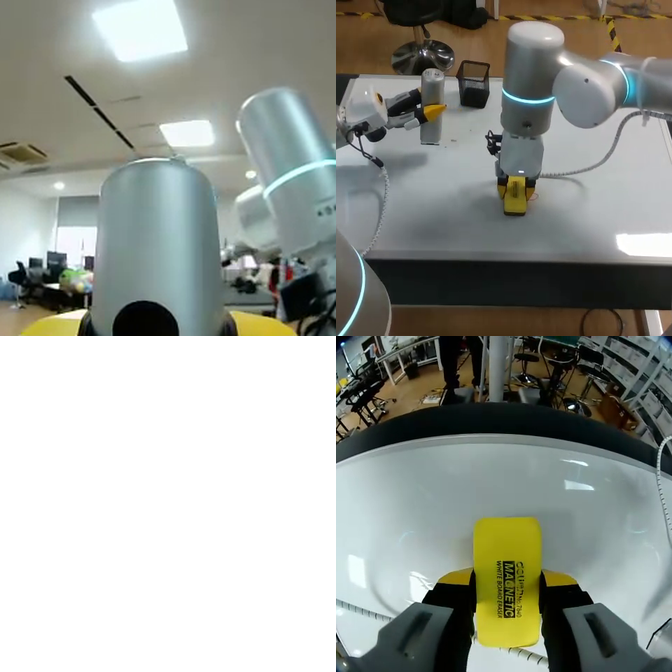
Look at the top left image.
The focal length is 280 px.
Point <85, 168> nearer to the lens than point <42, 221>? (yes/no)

yes

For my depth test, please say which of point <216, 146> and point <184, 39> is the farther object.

point <216, 146>

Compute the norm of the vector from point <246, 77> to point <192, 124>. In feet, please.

3.4

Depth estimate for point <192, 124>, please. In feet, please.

11.1

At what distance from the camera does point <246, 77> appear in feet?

8.2

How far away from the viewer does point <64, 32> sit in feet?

6.3

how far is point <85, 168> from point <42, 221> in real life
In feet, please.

6.7

